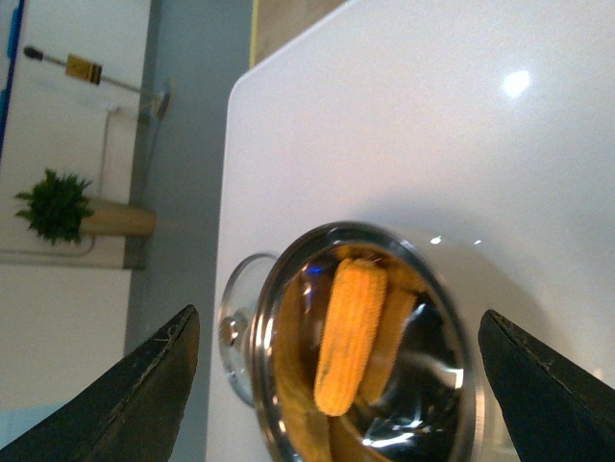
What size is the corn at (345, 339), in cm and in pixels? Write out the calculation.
Actual span ≈ 14.6 cm
Opposite edges: (327, 414), (366, 260)
Apparent span = √((366 − 327)² + (414 − 260)²) = 159 px
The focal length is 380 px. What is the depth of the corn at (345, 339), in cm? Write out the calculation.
Distance = focal length × actual span / apparent span = 380 × 14.6 / 159 = 34.9 cm
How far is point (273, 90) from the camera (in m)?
0.69
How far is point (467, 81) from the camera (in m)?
0.41
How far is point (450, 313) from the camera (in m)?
0.26
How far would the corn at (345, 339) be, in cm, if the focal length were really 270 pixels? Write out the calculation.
Distance = focal length × actual span / apparent span = 270 × 14.6 / 159 = 24.8 cm
